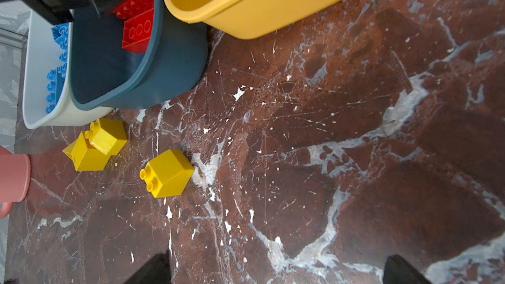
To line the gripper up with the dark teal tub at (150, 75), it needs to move 10 cm to the left.
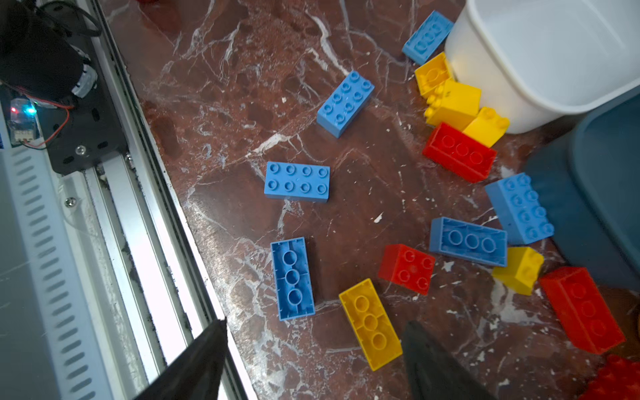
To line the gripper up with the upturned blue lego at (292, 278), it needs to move 2 cm to the left.
